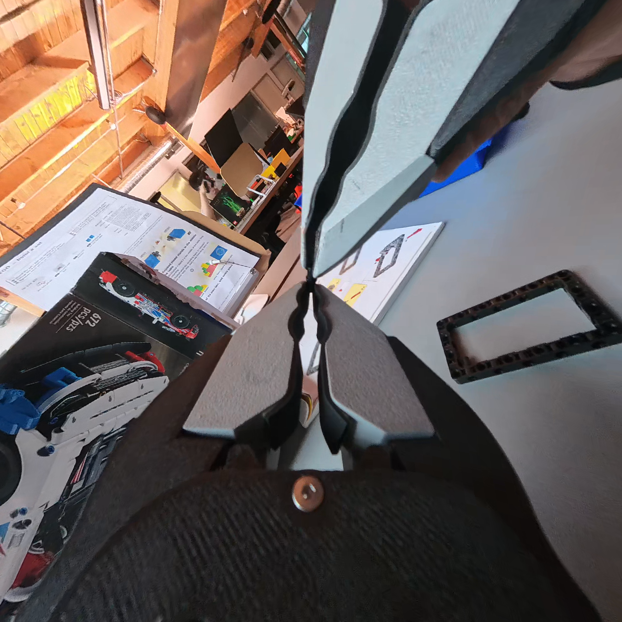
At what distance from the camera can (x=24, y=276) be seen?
49.5 centimetres

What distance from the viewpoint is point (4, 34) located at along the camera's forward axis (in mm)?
2671

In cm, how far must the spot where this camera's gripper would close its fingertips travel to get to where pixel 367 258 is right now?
24.3

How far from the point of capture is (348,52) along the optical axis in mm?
92

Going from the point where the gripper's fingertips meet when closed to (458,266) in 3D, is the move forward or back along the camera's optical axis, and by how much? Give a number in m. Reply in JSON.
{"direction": "forward", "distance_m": 0.094}

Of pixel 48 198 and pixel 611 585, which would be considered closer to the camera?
pixel 611 585

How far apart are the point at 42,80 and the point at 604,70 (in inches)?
209.43

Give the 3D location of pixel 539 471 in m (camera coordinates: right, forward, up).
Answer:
(0.114, 0.131, -0.081)

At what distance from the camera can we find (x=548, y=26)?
61mm

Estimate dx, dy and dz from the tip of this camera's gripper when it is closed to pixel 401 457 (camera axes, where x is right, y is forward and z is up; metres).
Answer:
(0.021, -0.093, -0.048)

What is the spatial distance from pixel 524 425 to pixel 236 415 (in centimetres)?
16.2

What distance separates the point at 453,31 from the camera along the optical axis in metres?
0.07

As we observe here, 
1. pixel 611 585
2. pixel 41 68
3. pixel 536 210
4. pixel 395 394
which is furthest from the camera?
pixel 41 68

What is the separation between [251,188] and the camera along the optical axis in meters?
2.00

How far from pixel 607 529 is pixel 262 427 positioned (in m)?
0.15

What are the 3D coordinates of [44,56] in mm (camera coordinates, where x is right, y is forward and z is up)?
(-3254, 3184, 3100)

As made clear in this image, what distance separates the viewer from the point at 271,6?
323.3 centimetres

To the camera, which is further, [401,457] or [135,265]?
[135,265]

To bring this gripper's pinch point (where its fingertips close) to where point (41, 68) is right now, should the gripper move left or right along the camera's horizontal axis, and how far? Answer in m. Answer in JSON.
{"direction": "left", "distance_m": 3.282}

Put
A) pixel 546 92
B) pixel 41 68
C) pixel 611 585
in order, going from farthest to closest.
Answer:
1. pixel 41 68
2. pixel 546 92
3. pixel 611 585

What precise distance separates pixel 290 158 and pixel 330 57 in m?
2.51

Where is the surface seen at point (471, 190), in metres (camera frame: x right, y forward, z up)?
(0.184, 0.299, 0.138)

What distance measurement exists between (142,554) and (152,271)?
36.7cm

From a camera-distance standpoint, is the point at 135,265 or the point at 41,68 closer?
the point at 135,265

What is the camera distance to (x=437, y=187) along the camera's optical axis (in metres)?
0.35

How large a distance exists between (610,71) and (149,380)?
18.46 inches

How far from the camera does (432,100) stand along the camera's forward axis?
0.08 metres
